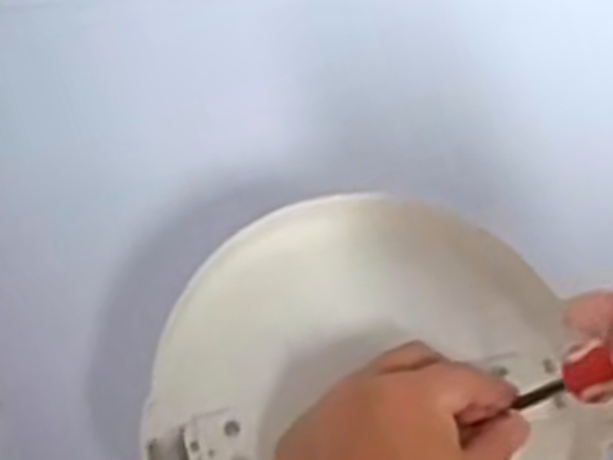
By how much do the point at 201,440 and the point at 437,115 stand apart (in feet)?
0.841

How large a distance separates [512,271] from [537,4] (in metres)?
0.221

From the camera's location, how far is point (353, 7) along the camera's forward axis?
2.298ft

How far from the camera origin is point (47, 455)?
57.7 centimetres

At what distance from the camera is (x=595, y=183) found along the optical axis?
2.353ft

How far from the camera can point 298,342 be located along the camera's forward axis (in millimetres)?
571

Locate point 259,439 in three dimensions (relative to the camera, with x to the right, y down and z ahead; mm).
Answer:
(-21, 97, 551)

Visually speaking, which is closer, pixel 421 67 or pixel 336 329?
pixel 336 329

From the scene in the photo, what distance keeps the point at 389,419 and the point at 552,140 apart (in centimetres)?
28.5

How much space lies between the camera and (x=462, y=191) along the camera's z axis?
0.694 m

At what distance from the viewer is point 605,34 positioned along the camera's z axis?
737mm

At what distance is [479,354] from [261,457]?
0.396 feet

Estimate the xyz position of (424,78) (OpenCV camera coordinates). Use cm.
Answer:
(6.8, -8.7, 70.4)

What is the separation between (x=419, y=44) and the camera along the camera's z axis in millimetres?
708

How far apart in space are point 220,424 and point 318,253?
3.72 inches

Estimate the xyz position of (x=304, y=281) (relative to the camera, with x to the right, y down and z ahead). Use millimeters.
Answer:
(-1, 25, 575)

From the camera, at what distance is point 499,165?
70.6cm

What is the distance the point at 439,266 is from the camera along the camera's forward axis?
1.924 ft

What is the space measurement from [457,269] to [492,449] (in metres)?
0.092

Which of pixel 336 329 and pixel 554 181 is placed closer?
pixel 336 329

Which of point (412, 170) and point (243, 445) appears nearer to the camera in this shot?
point (243, 445)
